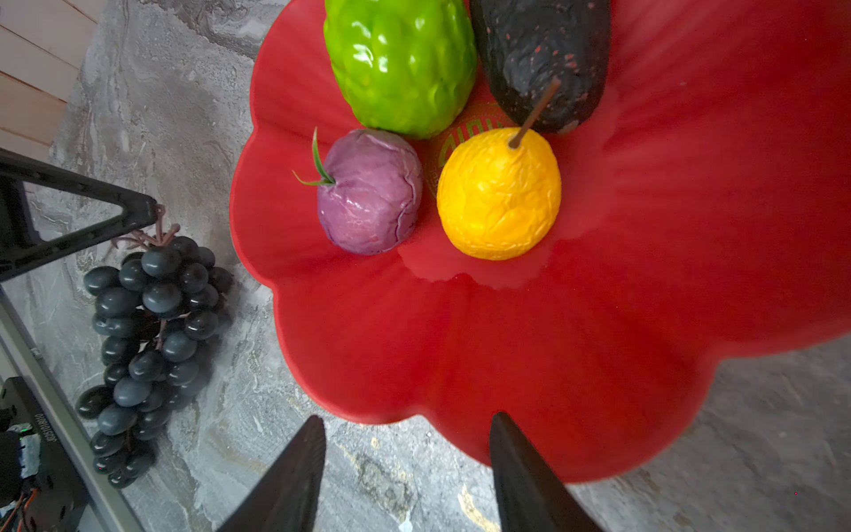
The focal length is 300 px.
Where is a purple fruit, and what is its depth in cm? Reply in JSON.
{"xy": [370, 185], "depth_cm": 12.8}
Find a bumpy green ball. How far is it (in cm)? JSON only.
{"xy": [400, 45], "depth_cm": 11.6}
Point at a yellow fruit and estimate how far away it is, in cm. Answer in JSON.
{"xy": [501, 185], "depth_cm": 10.0}
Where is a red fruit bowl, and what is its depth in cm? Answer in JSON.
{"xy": [689, 264], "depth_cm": 10.3}
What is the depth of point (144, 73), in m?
0.33
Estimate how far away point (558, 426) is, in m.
0.10
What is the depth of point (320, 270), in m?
0.16
